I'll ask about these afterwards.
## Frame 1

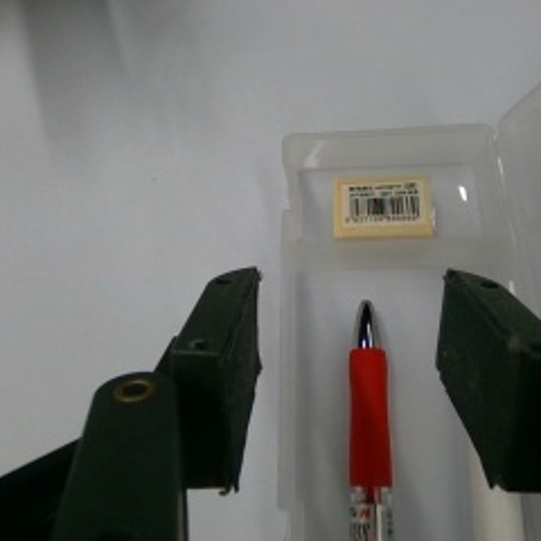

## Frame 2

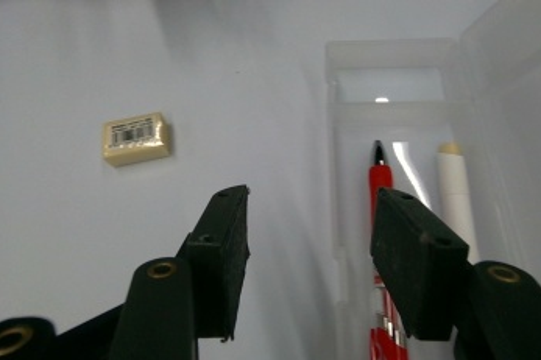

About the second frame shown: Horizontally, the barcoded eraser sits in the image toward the left.
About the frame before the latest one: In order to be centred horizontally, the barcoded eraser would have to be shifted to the left.
